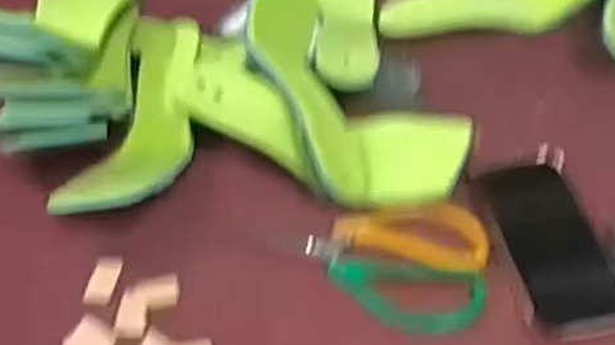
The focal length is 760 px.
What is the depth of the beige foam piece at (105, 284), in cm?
55.2
